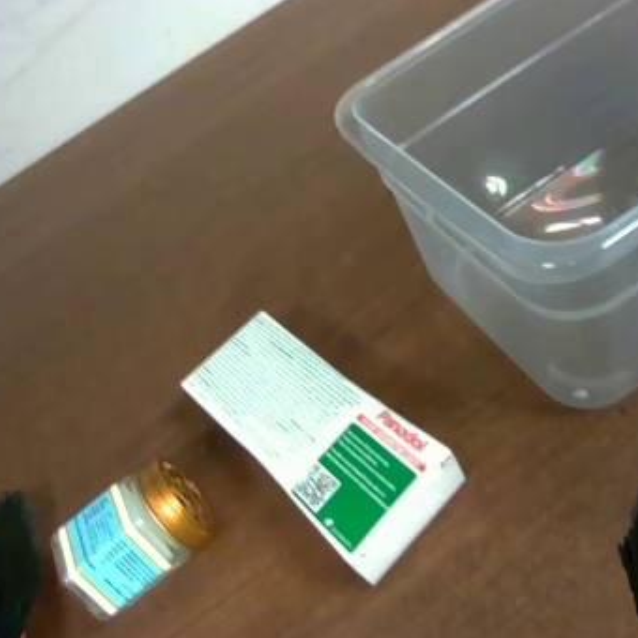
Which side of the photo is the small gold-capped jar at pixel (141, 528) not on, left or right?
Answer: right
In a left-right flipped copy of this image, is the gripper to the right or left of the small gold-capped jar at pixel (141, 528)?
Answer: left
